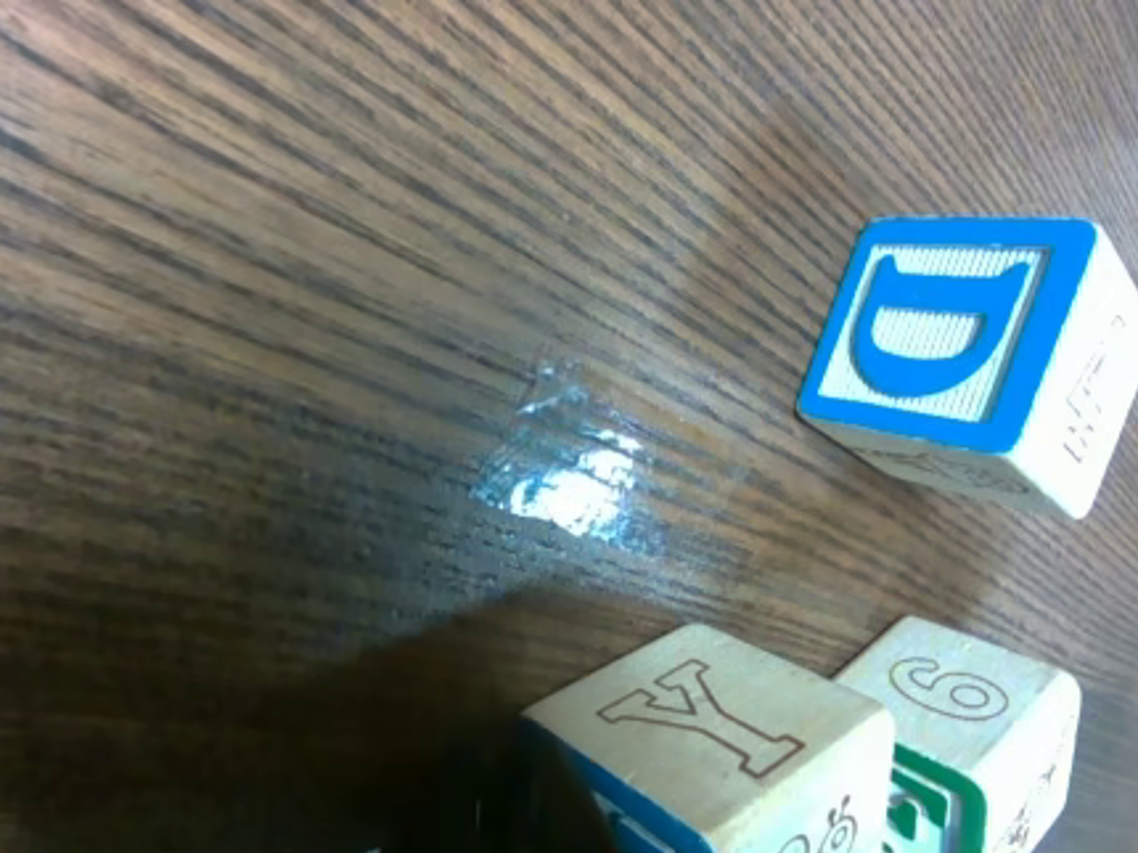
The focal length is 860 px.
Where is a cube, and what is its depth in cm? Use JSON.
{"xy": [991, 332], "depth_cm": 10.1}
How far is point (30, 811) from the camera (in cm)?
6.9
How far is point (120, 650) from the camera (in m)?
0.070
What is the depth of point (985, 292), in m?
0.103
